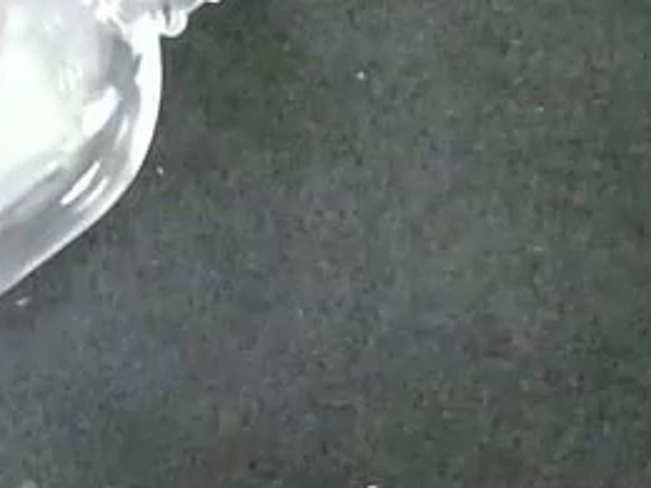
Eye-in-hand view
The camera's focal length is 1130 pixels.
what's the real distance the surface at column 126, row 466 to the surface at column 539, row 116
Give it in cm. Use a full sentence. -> Measured in 3D, the distance from the surface at column 126, row 466 to the surface at column 539, row 116 is 6.5 cm.
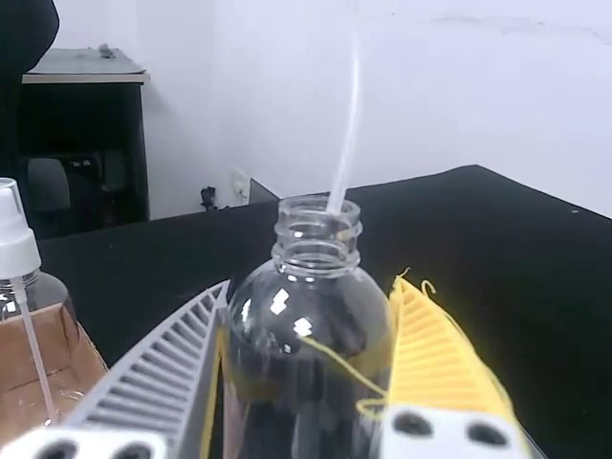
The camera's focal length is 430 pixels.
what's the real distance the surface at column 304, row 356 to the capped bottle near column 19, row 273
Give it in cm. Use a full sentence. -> Measured in 3D, the distance from the surface at column 304, row 356 to the capped bottle near column 19, row 273 is 15.2 cm.
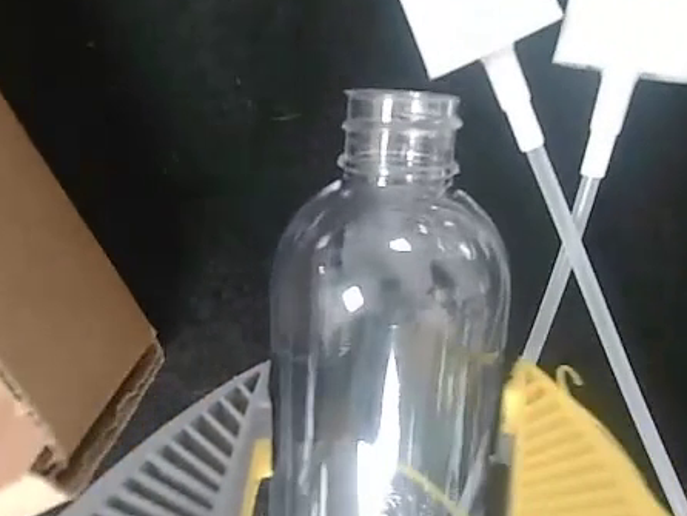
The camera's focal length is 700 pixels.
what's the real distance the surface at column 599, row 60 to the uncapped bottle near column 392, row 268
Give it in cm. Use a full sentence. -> Measured in 3D, the distance from the surface at column 599, row 60 to the uncapped bottle near column 392, row 268 is 5.5 cm.
